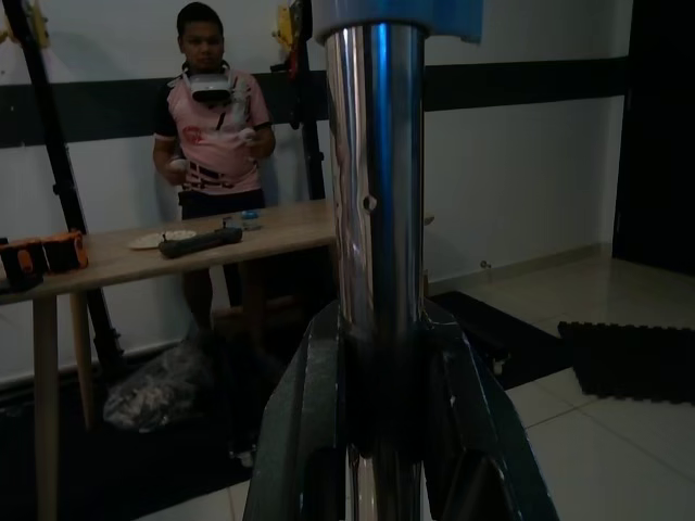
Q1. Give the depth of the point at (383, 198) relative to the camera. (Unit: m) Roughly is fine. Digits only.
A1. 0.07

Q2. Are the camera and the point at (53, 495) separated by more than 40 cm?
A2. Yes

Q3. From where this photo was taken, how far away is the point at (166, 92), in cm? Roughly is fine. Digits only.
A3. 154

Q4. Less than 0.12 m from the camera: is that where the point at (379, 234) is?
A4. Yes

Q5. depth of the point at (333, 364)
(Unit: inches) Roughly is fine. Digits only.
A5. 3

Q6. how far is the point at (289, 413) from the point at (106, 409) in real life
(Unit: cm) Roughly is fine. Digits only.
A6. 163

